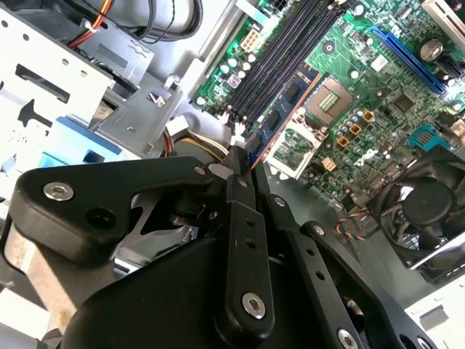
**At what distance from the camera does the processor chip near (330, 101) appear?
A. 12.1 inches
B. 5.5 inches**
A. 12.1 inches

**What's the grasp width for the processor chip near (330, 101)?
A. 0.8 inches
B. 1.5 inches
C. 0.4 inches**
B. 1.5 inches

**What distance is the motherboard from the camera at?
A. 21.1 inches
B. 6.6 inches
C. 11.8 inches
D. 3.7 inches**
C. 11.8 inches

